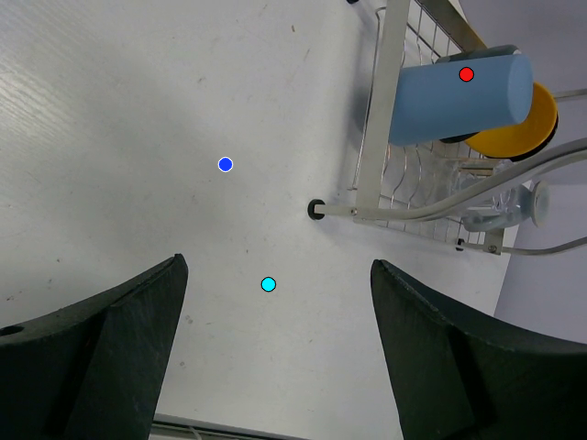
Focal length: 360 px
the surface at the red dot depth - 33 cm
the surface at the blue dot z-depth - 33 cm
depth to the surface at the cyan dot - 38 cm
